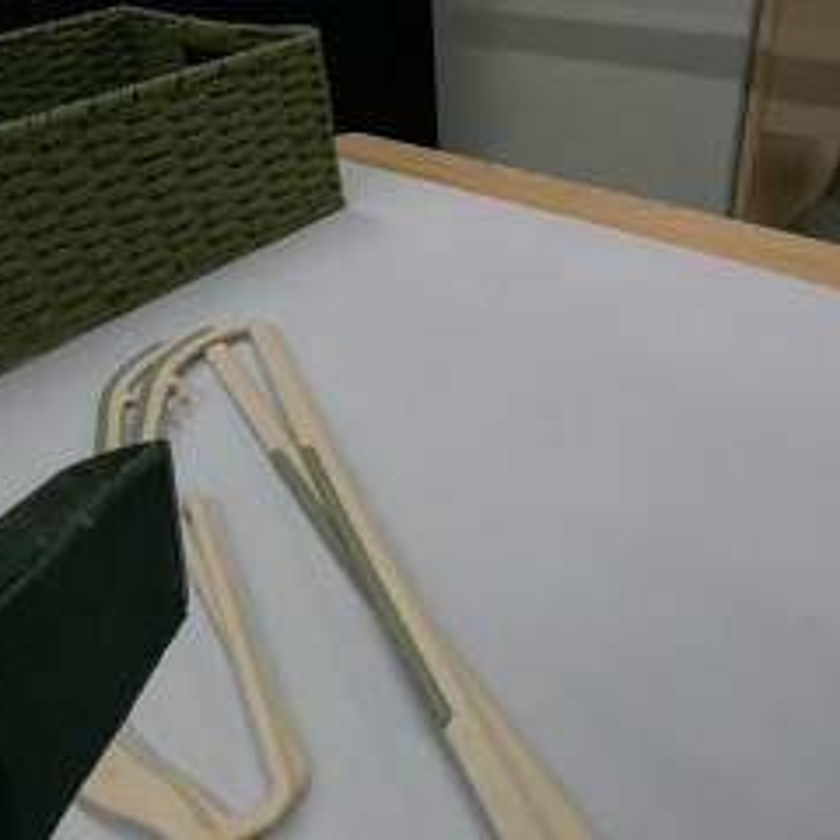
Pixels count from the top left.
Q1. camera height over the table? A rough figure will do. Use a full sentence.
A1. The lens's height over the table is 22 cm.

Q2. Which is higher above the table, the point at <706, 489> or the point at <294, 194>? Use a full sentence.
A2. Of the point at <706, 489> and the point at <294, 194>, the point at <294, 194> is higher.

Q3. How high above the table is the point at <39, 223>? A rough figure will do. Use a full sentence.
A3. Measured up from the table, the point at <39, 223> is at 7 cm.

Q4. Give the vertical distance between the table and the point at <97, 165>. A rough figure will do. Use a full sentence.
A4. Measured up from the table, the point at <97, 165> is at 9 cm.

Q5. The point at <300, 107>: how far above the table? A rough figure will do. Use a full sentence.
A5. Relative to the table, the height of the point at <300, 107> is 8 cm.

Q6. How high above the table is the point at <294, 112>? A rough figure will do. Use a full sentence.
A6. Relative to the table, the height of the point at <294, 112> is 8 cm.

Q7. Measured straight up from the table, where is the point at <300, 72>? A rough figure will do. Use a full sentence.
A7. The point at <300, 72> is 10 cm above the table.

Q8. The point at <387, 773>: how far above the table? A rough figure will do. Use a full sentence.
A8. Measured up from the table, the point at <387, 773> is at 0 cm.

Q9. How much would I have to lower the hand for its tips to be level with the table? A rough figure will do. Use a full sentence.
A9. To bring its tips level with the table, the hand must descend 15 cm.

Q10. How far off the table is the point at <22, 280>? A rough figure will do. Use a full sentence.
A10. The point at <22, 280> is 4 cm above the table.

